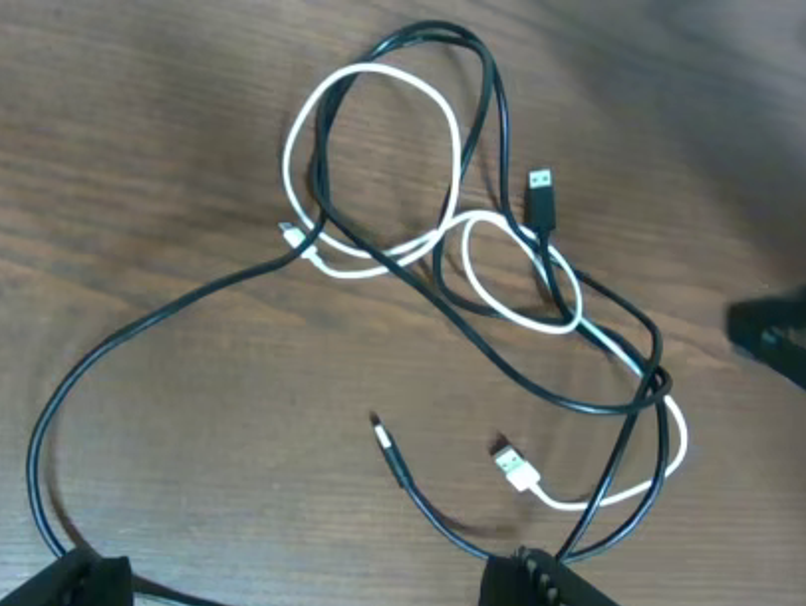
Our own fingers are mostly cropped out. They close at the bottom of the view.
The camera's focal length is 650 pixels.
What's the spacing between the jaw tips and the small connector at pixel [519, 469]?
About 289 millimeters

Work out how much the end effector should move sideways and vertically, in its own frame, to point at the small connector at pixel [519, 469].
Right by 116 millimeters; down by 141 millimeters

